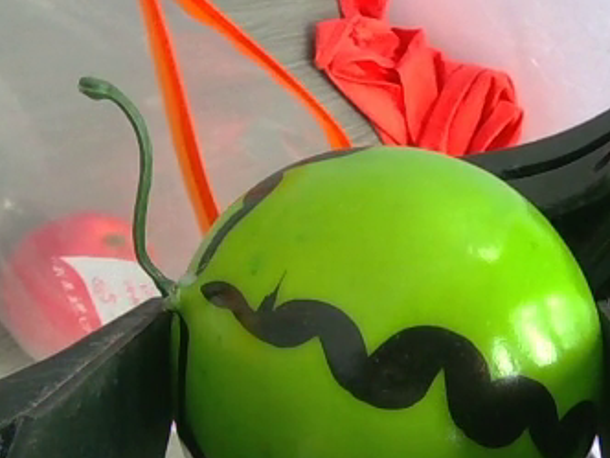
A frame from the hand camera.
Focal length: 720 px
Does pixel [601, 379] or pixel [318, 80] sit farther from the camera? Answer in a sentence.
Comparing how far pixel [601, 379] and pixel [318, 80] are from the camera, the farther is pixel [318, 80].

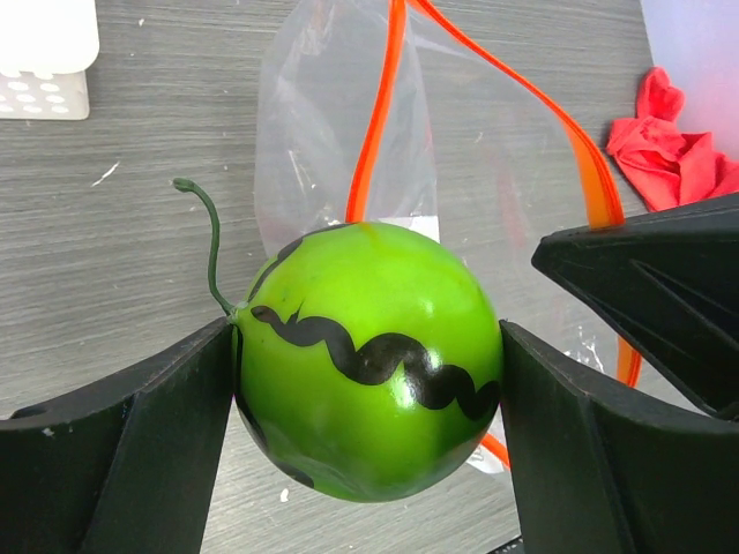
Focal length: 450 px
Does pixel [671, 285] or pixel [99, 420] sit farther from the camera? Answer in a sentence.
Comparing how far pixel [671, 285] and pixel [99, 420] are from the camera, the farther is pixel [671, 285].

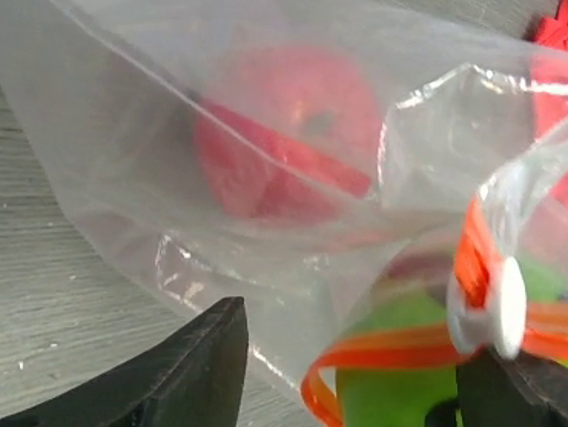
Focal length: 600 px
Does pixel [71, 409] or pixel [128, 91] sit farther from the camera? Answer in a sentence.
Comparing how far pixel [71, 409] and pixel [128, 91] are from the camera, the farther is pixel [128, 91].

